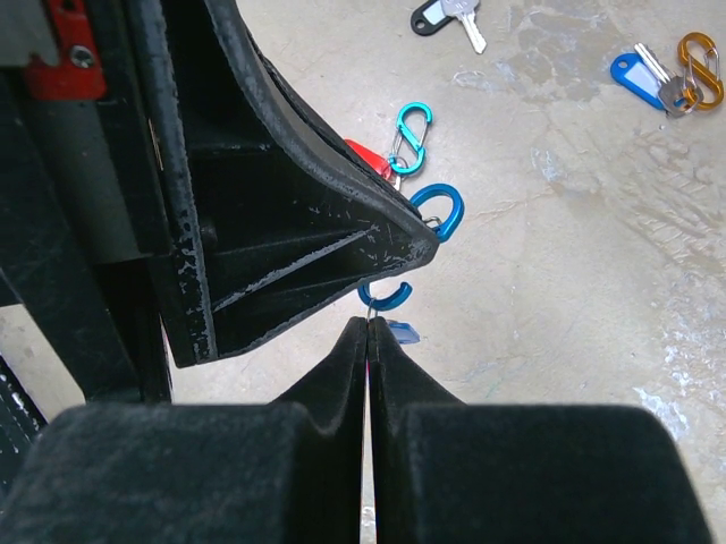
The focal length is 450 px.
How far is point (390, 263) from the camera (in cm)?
14.2
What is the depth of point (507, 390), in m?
0.26
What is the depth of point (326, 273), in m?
0.13
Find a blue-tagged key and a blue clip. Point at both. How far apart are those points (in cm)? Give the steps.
Blue-tagged key: pixel (629, 70), depth ≈ 27.8 cm
Blue clip: pixel (404, 133), depth ≈ 29.3 cm
Difference across the image ≈ 14.5 cm
Depth difference = 29.3 - 27.8 = 1.5 cm
Straight-line distance = sqrt(difference across the image^2 + depth difference^2) = sqrt(14.5^2 + 1.5^2) = 14.6 cm
